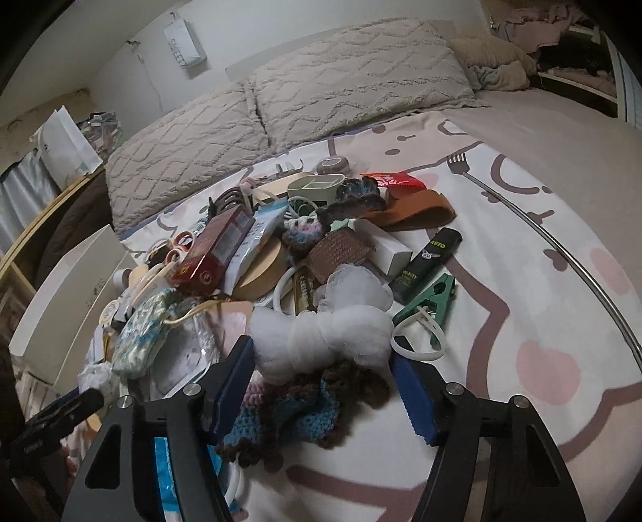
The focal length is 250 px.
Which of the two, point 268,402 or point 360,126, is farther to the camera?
point 360,126

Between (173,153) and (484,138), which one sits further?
(173,153)

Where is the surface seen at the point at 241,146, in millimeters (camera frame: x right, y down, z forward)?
(-235, -374, 617)

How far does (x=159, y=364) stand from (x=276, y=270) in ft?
0.396

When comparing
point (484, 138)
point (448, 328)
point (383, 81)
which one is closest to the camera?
point (448, 328)

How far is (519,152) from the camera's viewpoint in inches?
9.86

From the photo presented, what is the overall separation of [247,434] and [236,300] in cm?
11.0

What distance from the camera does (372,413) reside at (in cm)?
11.2

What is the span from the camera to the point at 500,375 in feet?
0.315

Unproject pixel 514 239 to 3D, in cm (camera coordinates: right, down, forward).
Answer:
(14.9, -2.8, 15.0)

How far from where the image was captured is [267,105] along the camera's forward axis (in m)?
0.617

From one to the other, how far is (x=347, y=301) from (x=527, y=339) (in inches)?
4.21

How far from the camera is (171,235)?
448mm

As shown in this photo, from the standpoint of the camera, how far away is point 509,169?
202 mm

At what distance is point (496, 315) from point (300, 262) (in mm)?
140

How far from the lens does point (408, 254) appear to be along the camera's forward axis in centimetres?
17.0

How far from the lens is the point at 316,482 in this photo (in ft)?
0.302
